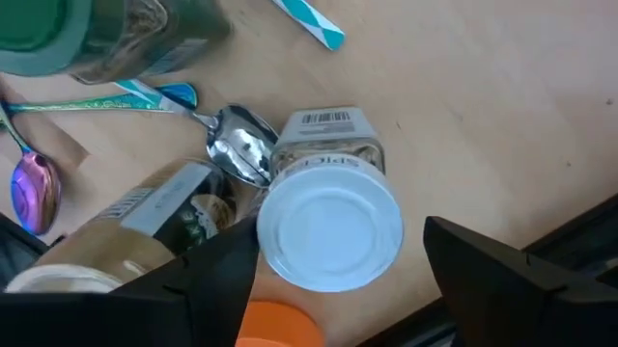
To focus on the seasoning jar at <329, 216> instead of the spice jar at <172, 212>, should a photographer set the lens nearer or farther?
nearer

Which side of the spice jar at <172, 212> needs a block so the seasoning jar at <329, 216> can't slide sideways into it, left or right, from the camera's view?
right

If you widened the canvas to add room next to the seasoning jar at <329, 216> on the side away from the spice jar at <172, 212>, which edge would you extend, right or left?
right

